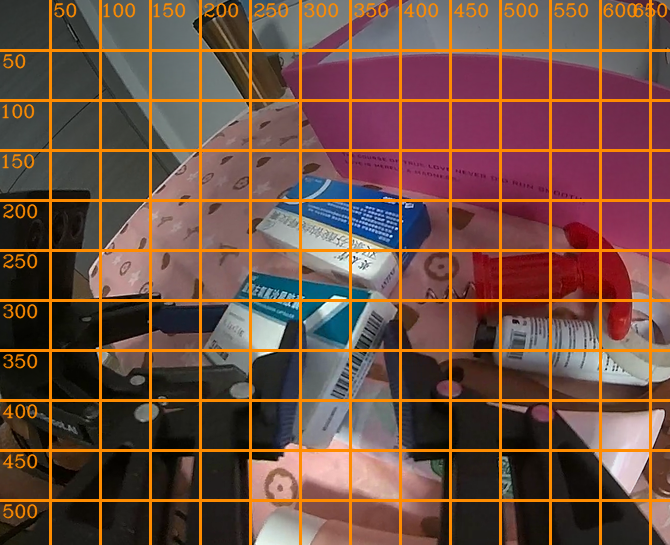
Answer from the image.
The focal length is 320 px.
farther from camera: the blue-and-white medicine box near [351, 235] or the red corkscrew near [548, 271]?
The blue-and-white medicine box.

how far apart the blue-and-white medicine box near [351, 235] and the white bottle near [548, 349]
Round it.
About 12 centimeters.

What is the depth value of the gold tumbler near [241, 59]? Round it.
About 40 centimeters.

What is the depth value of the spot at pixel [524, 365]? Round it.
About 12 centimeters.

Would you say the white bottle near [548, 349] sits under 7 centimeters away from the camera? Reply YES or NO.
NO.

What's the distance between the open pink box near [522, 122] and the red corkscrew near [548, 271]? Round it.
About 7 centimeters.

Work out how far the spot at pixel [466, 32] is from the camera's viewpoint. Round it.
About 27 centimeters.

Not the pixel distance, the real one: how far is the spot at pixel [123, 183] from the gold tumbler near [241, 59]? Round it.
About 106 centimeters.

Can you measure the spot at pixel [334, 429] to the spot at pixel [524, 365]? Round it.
About 9 centimeters.

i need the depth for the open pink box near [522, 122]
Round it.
About 12 centimeters.

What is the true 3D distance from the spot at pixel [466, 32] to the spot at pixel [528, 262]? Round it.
About 31 centimeters.

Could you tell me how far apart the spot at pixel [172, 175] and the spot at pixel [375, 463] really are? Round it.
About 45 centimeters.

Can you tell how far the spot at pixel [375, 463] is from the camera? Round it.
About 13 centimeters.

